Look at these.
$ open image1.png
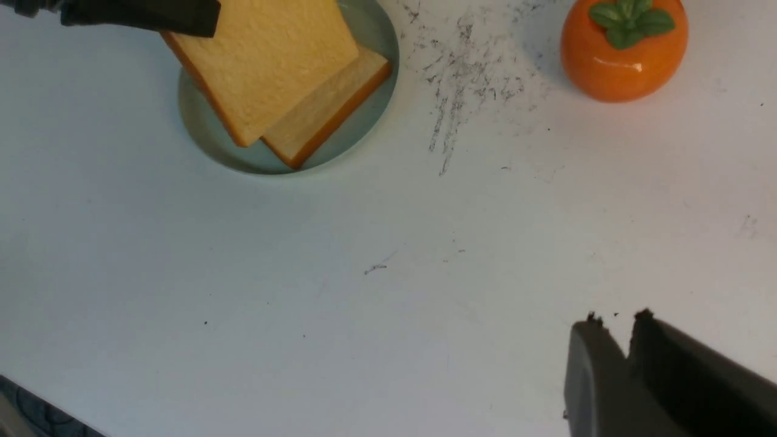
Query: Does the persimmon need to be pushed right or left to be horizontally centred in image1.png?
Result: Left
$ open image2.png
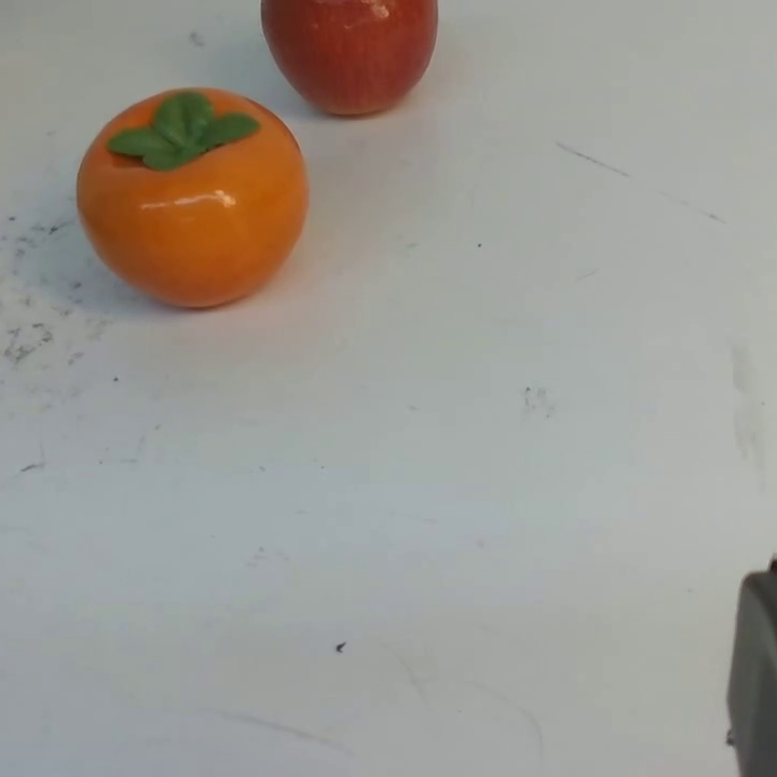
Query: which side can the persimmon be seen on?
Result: Left
